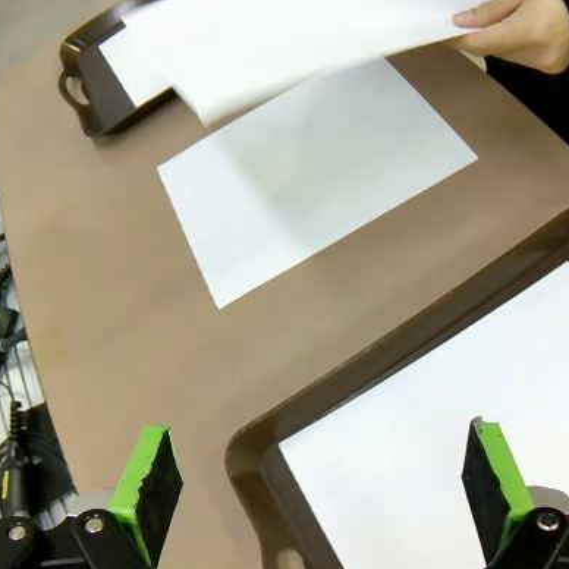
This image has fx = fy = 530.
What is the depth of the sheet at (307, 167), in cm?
57.2
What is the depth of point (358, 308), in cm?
47.0
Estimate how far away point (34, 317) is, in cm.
55.5
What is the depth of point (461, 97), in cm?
54.0
